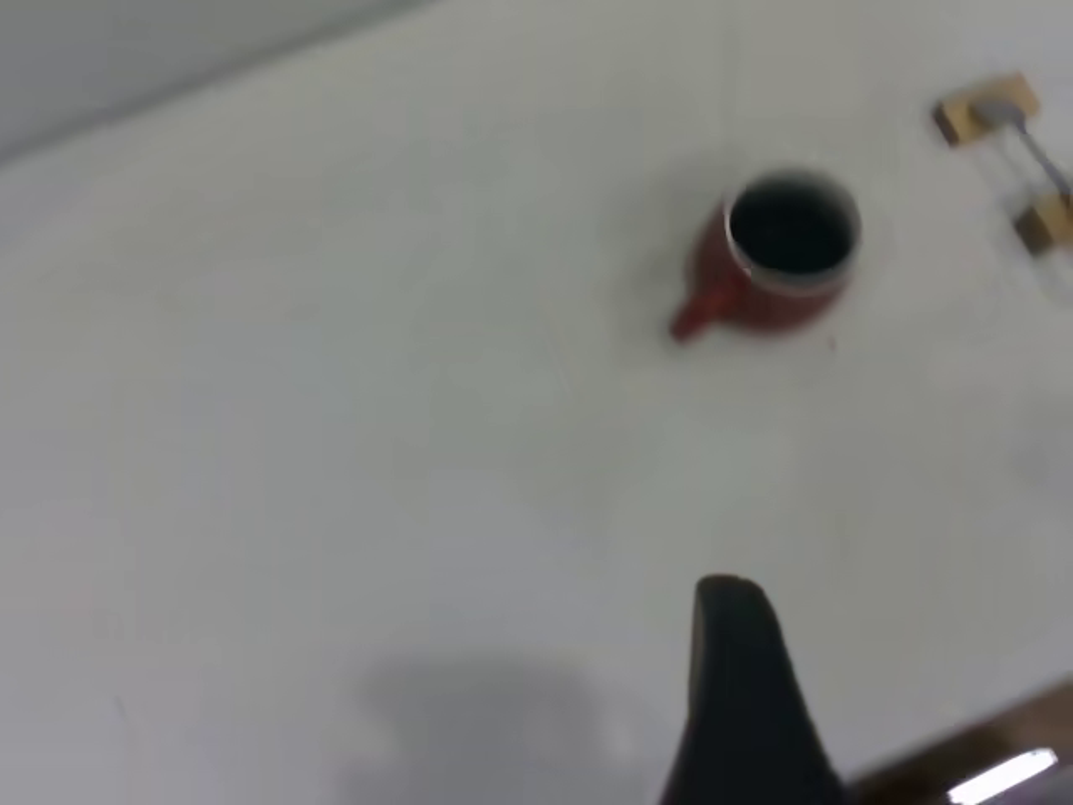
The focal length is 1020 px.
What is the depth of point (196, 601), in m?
0.611
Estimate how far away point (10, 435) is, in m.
0.634
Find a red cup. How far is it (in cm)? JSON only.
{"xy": [777, 250], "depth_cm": 61.8}
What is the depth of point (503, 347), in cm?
64.7
